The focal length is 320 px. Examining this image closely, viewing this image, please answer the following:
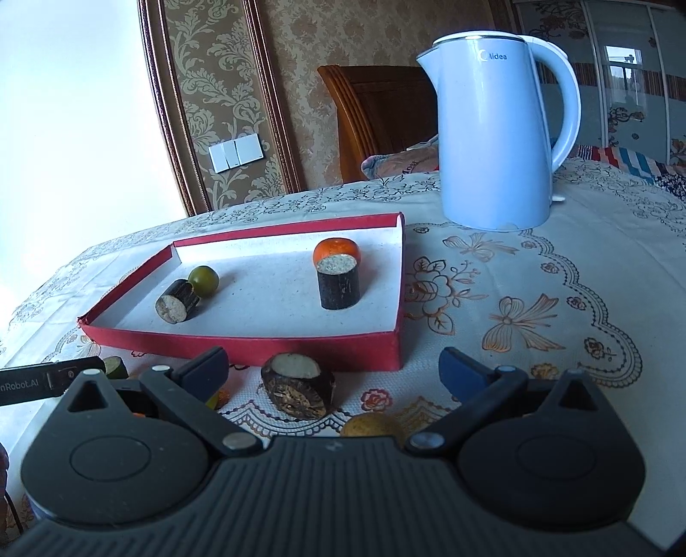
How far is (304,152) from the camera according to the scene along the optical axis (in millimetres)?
1145

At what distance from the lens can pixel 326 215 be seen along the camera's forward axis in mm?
463

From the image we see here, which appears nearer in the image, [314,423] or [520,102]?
[314,423]

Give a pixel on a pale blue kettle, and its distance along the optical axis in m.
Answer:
(497, 129), 0.283 m

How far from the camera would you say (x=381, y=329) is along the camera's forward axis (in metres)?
0.224

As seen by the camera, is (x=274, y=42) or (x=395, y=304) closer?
(x=395, y=304)

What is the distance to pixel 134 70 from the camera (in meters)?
0.678

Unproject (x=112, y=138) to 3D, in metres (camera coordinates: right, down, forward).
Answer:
(-0.659, -0.396, 0.729)

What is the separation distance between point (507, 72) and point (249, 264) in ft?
1.185

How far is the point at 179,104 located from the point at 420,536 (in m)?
1.032

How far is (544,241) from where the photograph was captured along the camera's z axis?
283mm

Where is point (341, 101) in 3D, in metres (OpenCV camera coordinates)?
(0.029, -0.629, 1.071)

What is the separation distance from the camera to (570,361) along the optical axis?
0.494ft

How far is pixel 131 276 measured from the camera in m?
0.340

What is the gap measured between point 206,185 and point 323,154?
0.493 metres

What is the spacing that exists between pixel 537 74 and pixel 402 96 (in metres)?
1.135

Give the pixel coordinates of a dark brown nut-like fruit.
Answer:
(298,390)

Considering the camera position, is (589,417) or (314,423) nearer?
(589,417)

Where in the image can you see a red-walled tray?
(240, 345)

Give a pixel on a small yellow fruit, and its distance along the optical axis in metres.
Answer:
[373,424], 0.136 metres

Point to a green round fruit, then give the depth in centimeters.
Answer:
[204, 279], 30.7 centimeters

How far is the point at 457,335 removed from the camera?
0.204 m
